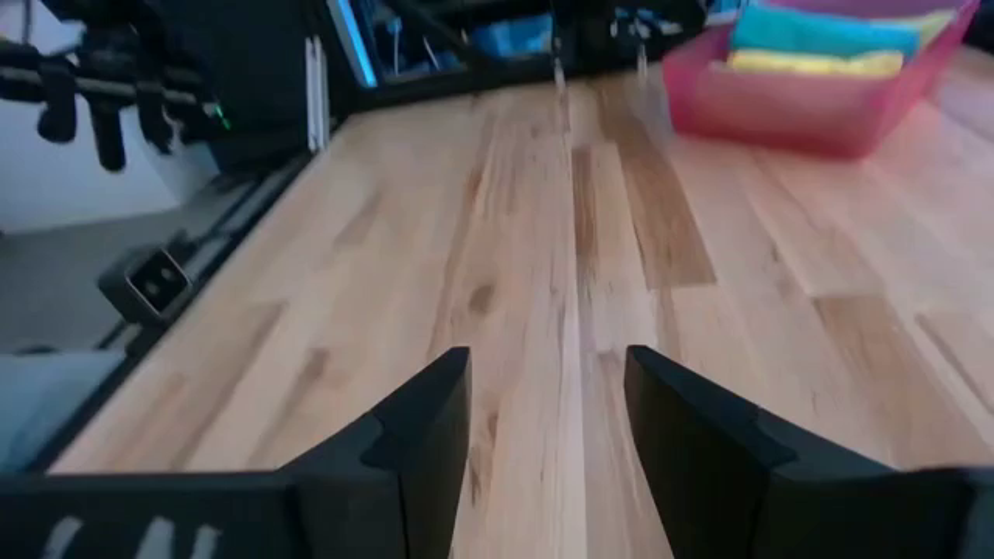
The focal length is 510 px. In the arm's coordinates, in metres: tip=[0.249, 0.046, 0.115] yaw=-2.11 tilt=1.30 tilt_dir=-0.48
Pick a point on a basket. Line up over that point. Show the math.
Basket: pixel (808, 93)
Where the gripper would land: below the picture
Gap right in the picture ≈ 0.215 m
Gap up in the picture ≈ 0.321 m
Picture right, in the arm's axes = (cos(yaw), sin(yaw)) = (cos(-2.11), sin(-2.11)) = (-0.513, -0.858)
Picture up, in the arm's axes = (-sin(yaw), cos(yaw)) = (0.858, -0.513)
Move = gap right * picture right + gap up * picture up = 0.215 * (-0.513, -0.858) + 0.321 * (0.858, -0.513) = (0.165, -0.349) m
New position = tip + move = (0.249, 0.046) + (0.165, -0.349) = (0.414, -0.303) m
Length of the move = sqrt(0.165^2 + (-0.349)^2) = 0.386 m
Lined up already (within 0.02 m)? 0.386 >= 0.02, so no
